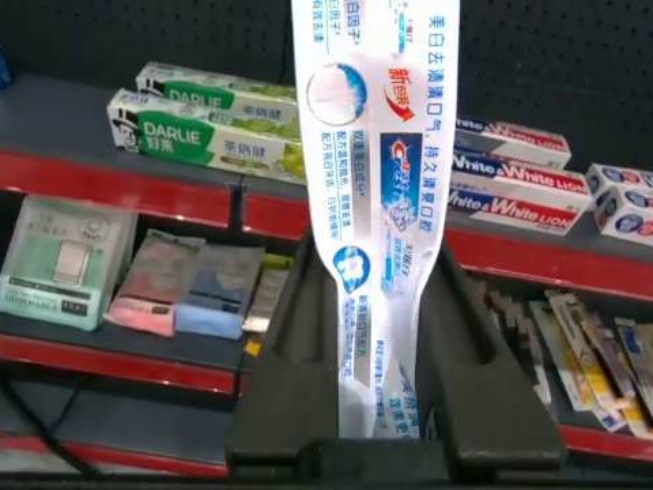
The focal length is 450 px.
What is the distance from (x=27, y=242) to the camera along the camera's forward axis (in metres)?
0.772

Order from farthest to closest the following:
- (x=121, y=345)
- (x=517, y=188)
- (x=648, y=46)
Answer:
(x=121, y=345) → (x=648, y=46) → (x=517, y=188)

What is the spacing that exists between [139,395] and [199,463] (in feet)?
0.738

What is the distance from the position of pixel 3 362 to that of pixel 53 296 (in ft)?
1.613

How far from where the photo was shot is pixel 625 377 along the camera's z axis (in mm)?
826

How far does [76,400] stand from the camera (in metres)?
1.075

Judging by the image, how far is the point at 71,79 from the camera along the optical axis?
1.879ft

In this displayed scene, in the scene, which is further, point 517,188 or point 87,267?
point 87,267

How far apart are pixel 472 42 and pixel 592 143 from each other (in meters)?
0.248

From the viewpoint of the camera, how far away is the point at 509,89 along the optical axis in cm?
65.0

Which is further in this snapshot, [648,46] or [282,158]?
[648,46]

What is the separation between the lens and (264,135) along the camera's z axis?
44.2 cm

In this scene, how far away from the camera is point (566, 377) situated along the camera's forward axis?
81.9cm

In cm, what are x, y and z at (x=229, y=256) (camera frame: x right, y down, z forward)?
(-19.6, 2.4, 88.2)

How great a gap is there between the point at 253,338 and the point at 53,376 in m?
0.620

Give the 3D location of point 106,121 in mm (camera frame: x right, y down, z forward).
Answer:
(-253, -140, 512)

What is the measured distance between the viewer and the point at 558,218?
1.531 ft
